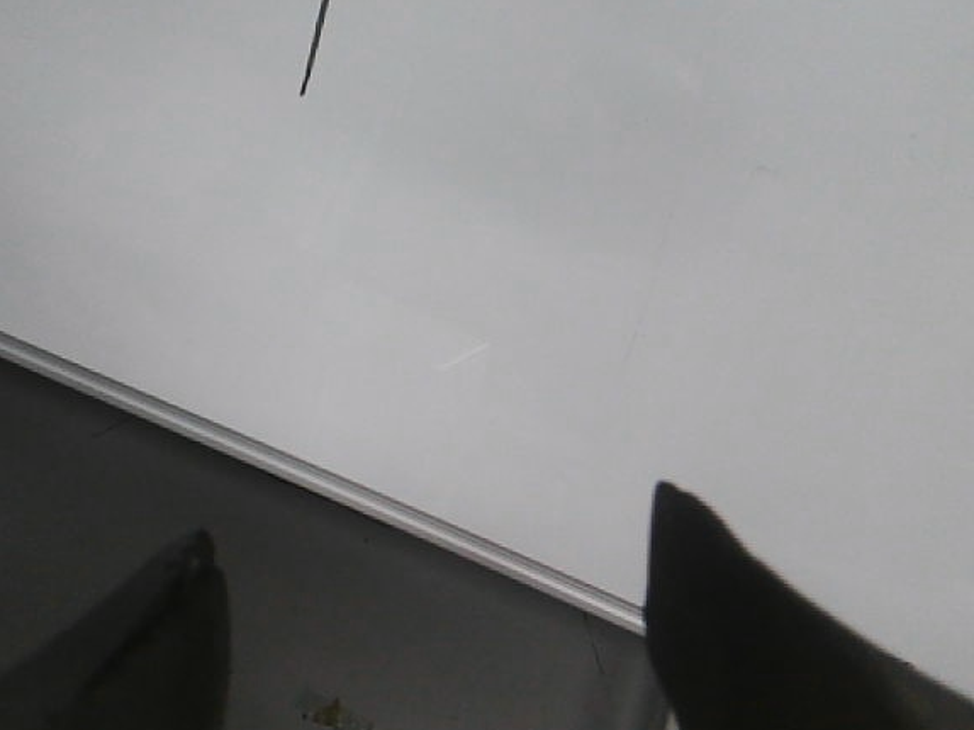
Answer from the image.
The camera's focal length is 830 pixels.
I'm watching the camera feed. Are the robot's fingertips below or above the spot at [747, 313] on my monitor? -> In the photo, the robot's fingertips are below the spot at [747, 313].
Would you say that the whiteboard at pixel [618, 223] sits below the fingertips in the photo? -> No.
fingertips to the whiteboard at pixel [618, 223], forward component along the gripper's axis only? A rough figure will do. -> About 0.28 m along the axis.
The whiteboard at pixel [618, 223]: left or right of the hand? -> Looks like right.
